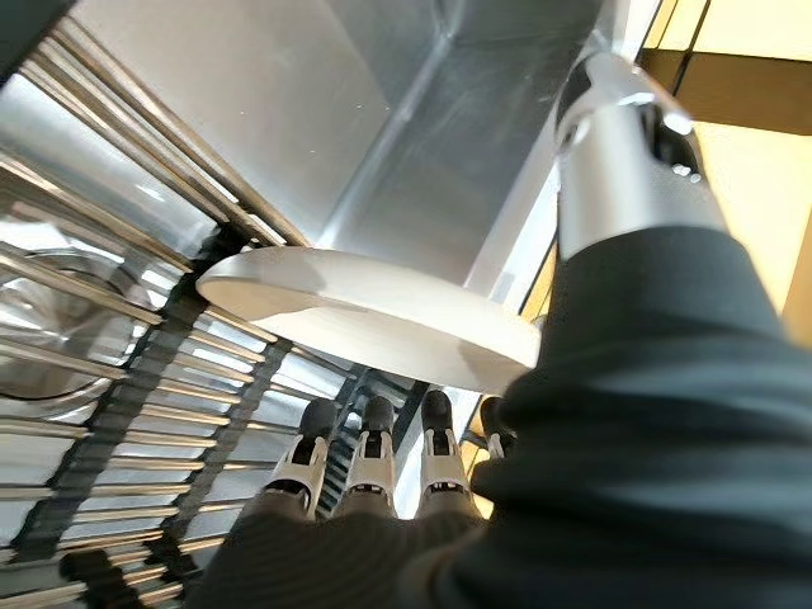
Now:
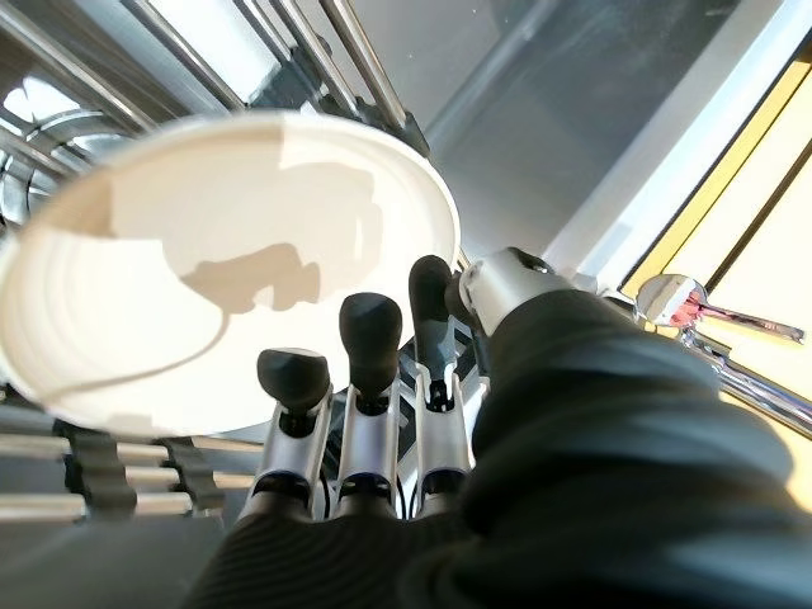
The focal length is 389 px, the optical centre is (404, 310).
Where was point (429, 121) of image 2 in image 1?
[337, 197]
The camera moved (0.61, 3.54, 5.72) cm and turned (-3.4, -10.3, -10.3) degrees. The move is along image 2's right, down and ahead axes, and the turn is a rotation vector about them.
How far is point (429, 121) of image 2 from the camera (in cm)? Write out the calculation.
Match in image 1: (337, 197)
Lens distortion: small
With the camera's turn undone = (337, 197) rotated by (3.4, 10.3, 10.3) degrees = (430, 169)
Parallax in y = 169 - 121 = 48 px
Pixels from centre = 169 - 310 = -141 px
Depth = (focal length * move down - pixels from centre * move ahead) / parallax = (389 * 3.54 - (-141) * 5.72) / 48 = (1377.06 - (-806.52)) / 48 = 2183.58 / 48 = 45.5 cm
